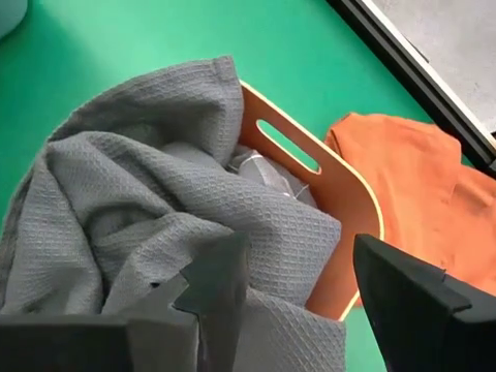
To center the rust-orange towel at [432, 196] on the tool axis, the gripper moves 15.5 cm right and 7.4 cm down.
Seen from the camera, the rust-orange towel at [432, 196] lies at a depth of 34.8 cm.
